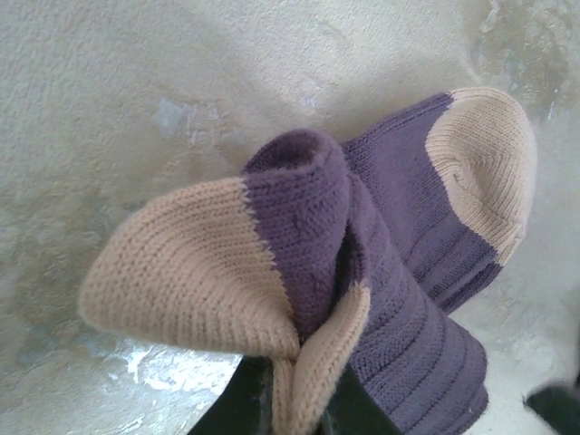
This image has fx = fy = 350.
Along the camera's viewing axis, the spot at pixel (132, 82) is 3.5 in out.
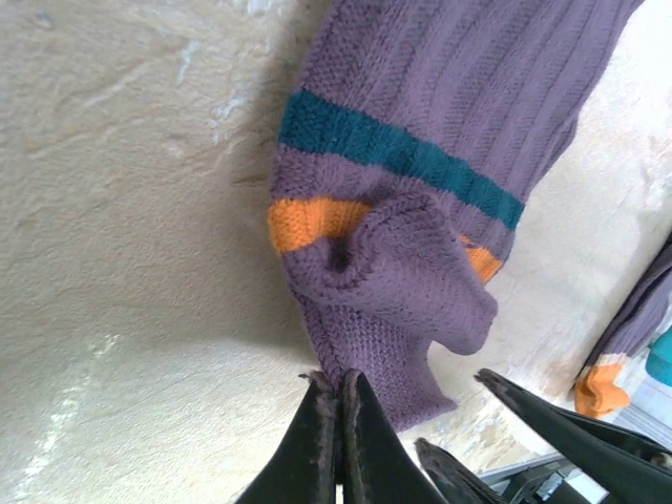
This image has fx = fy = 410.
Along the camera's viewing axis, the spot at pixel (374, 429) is 2.5 in out.
